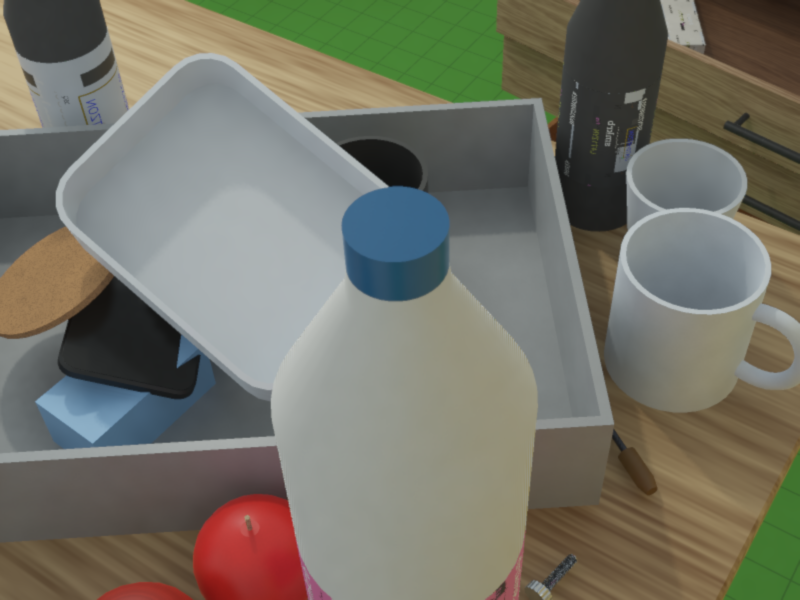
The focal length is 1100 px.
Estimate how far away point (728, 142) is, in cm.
135.3
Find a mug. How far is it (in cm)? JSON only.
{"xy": [687, 341], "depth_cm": 59.0}
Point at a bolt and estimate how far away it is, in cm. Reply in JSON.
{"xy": [551, 580], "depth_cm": 55.9}
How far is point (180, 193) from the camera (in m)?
0.62
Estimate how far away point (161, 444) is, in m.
0.54
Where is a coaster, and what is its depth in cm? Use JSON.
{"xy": [48, 285], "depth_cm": 63.1}
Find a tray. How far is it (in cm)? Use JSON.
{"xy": [218, 213], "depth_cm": 61.6}
